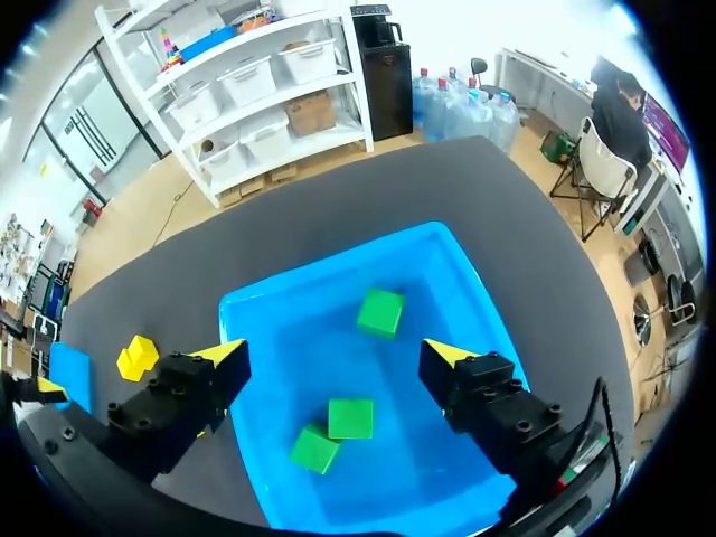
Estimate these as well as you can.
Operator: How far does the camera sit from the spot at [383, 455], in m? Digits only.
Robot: 0.137
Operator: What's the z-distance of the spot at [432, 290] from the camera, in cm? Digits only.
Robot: 19.0
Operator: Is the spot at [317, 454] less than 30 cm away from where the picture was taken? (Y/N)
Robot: Y
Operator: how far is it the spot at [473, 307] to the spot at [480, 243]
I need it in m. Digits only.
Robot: 0.116
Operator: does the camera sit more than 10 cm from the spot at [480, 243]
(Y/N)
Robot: Y
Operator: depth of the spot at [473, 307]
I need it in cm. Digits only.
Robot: 12.9
